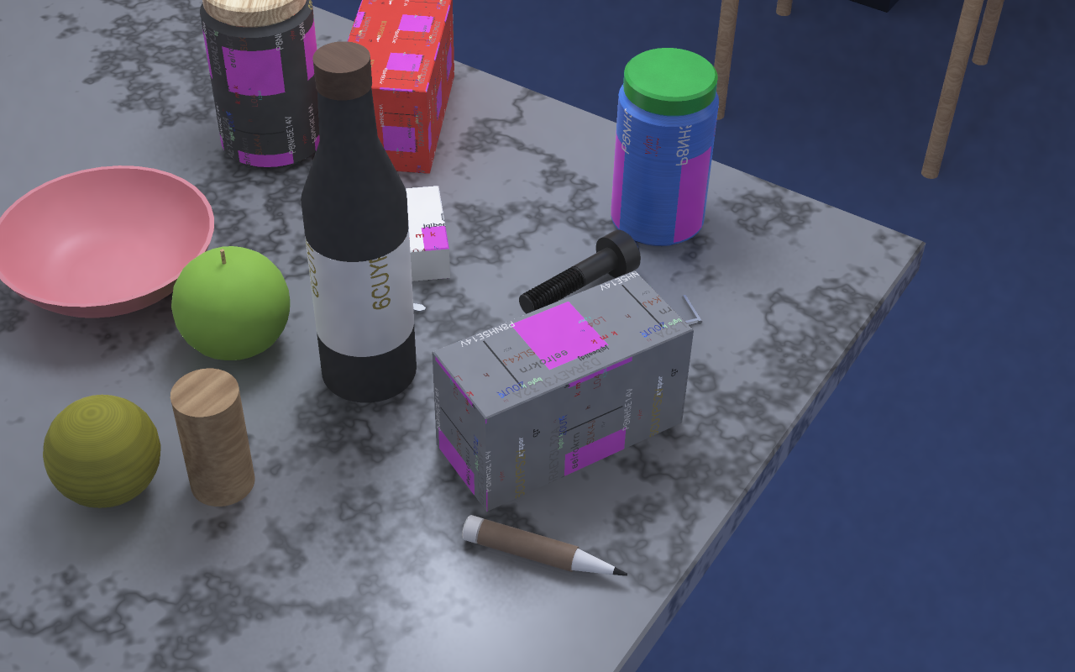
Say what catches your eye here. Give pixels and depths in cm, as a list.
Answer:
- cylinder (213,436): 79.8 cm
- box (408,74): 103.2 cm

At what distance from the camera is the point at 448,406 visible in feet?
2.725

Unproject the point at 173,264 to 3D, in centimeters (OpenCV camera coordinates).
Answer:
(-24.6, -4.9, 98.2)

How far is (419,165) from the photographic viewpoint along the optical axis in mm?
1063

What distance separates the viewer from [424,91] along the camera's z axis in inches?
40.08

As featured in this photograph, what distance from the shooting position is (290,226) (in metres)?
1.022

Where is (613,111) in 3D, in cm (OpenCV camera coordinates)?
(13.4, -39.5, 255.5)

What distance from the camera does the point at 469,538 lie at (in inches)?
32.11

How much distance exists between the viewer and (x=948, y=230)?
7.654 ft

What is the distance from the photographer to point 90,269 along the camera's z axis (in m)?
0.979

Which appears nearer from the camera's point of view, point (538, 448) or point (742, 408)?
point (538, 448)

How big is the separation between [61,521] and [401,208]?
0.263m

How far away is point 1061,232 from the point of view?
2335mm

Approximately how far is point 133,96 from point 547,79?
1552 mm

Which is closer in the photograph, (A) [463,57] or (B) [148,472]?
(B) [148,472]

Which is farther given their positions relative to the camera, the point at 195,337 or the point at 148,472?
the point at 195,337

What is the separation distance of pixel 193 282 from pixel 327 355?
0.093 metres

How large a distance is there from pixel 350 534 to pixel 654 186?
316 millimetres
